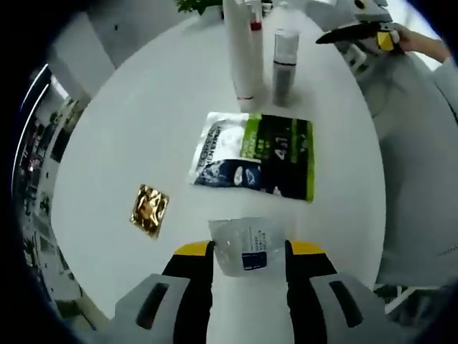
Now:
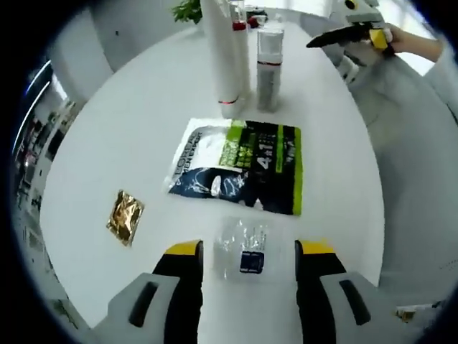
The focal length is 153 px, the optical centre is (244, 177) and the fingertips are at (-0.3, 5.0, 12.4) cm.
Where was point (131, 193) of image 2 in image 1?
[154, 187]
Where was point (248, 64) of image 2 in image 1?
[263, 59]
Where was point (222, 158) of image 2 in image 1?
[243, 150]
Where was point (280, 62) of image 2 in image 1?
[295, 63]
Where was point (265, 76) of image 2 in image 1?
[281, 75]
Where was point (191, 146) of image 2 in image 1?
[212, 140]
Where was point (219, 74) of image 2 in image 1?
[239, 73]
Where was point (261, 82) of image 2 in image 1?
[277, 80]
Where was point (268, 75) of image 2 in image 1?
[283, 74]
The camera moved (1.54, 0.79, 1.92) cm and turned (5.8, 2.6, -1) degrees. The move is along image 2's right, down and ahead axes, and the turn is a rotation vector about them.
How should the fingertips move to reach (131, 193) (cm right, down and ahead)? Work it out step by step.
Same point in image 1: (154, 187)
Lens distortion: too large to triangulate
Depth ≈ 16.7 cm
Right of the camera ≈ -15.7 cm
Down from the camera ≈ 2.3 cm
Offset = (right, down, depth) - fingertips = (-15.7, 2.3, 16.7) - (-0.3, 5.0, 12.4) = (-15.4, -2.7, 4.3) cm
Would closing now pinch that exact spot? no
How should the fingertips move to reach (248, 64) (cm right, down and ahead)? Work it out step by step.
Same point in image 1: (263, 59)
Lens distortion: too large to triangulate
Depth ≈ 17.5 cm
Right of the camera ≈ 0.5 cm
Down from the camera ≈ -16.2 cm
Offset = (right, down, depth) - fingertips = (0.5, -16.2, 17.5) - (-0.3, 5.0, 12.4) = (0.8, -21.2, 5.1) cm
Would closing now pinch that exact spot? no
